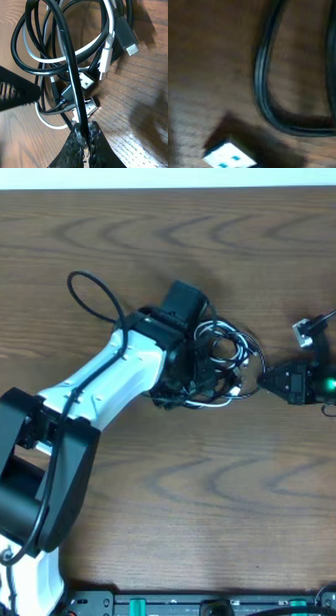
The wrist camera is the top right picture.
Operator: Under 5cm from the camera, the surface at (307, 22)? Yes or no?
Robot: No.
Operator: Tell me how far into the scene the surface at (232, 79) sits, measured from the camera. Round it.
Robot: ~10cm.
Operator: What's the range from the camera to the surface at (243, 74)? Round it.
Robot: ~10cm.
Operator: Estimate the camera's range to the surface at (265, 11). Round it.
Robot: ~10cm.
